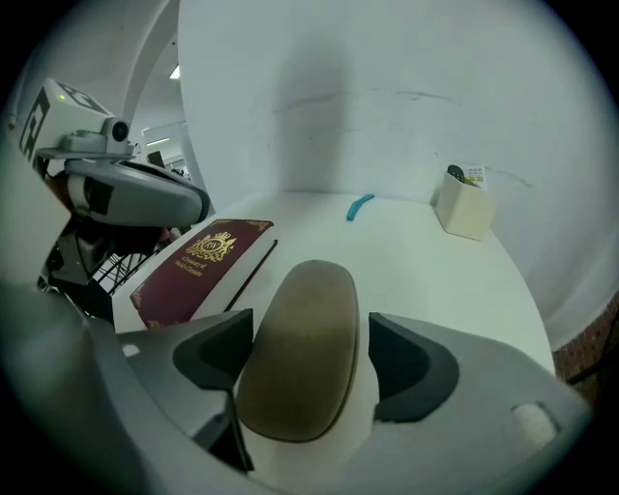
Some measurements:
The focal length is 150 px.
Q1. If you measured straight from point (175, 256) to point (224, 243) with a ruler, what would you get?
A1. Approximately 3.7 inches.

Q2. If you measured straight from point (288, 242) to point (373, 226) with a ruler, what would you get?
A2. Approximately 6.7 inches.

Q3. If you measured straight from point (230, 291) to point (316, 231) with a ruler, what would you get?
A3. Approximately 7.3 inches.

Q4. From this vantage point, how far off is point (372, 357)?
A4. Around 3.1 inches.

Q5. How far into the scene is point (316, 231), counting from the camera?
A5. It's about 11.2 inches away.

